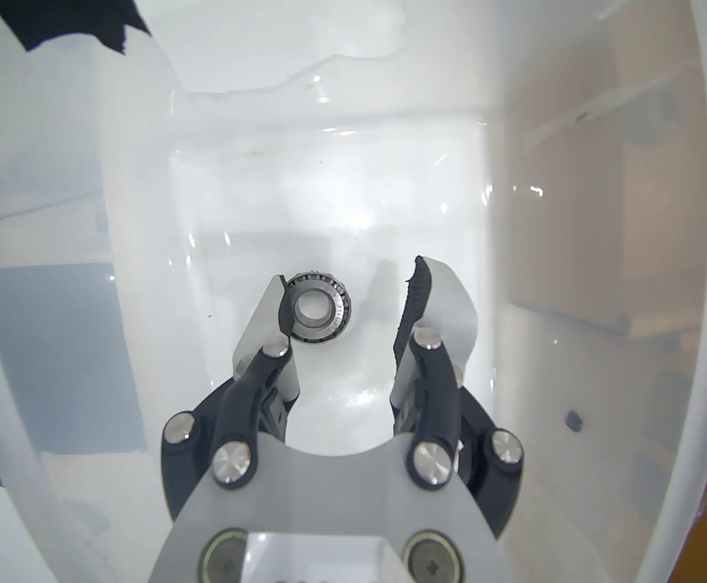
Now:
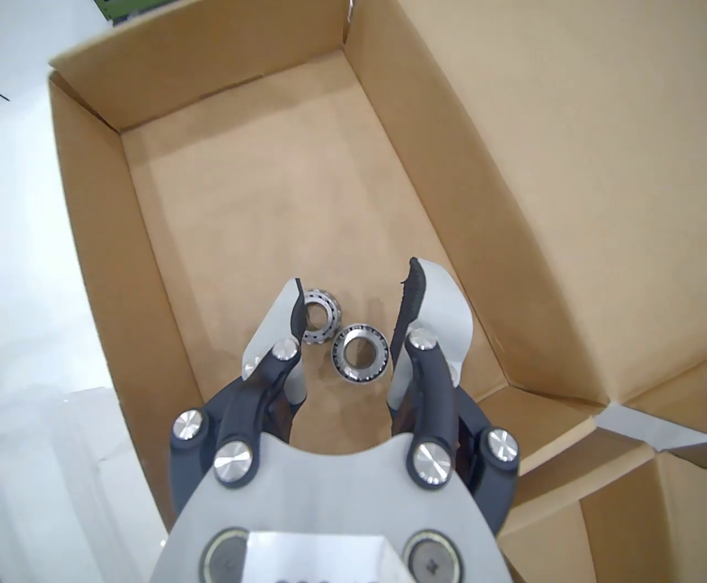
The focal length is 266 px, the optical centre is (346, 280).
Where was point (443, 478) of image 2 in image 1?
on the gripper
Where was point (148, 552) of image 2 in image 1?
[380, 318]
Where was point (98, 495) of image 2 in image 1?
[336, 236]
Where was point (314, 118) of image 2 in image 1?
out of view
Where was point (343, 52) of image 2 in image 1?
out of view
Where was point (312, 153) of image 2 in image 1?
out of view
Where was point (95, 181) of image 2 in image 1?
out of view
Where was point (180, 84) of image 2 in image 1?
out of view
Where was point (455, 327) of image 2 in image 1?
moved
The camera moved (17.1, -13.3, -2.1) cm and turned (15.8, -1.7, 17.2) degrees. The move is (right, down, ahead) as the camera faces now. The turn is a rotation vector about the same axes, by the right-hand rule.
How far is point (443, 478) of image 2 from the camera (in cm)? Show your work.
In image 1: it moves with the camera, so can't triangulate
Estimated depth ≈ 5.2 cm
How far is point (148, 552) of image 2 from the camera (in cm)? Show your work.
In image 1: (380, 318)
Lens distortion: too large to triangulate
Estimated depth ≈ 16.1 cm
